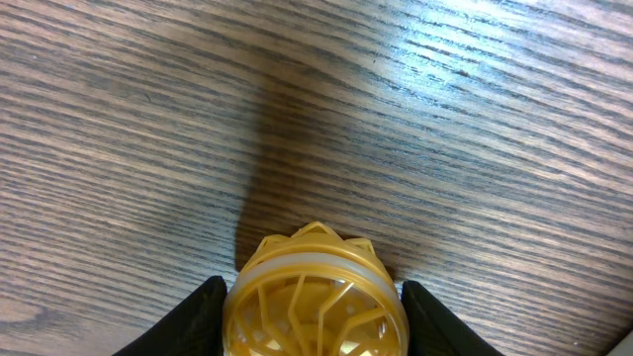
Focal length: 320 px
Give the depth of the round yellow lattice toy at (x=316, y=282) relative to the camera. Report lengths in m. Approximately 0.080 m
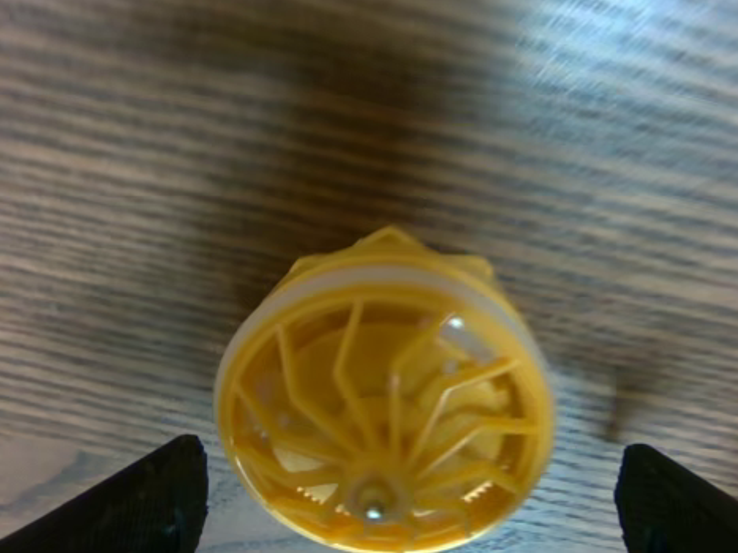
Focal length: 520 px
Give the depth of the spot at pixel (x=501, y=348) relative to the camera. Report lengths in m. Approximately 0.074 m
